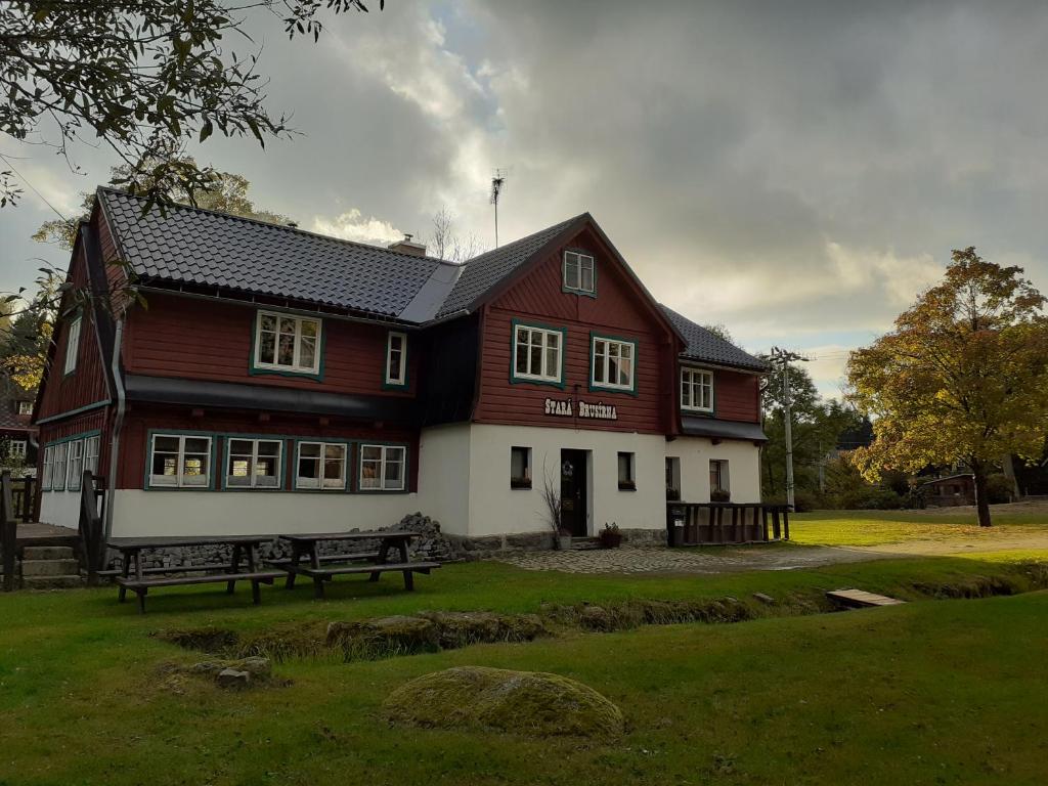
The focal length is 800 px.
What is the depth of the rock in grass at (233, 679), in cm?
757.4
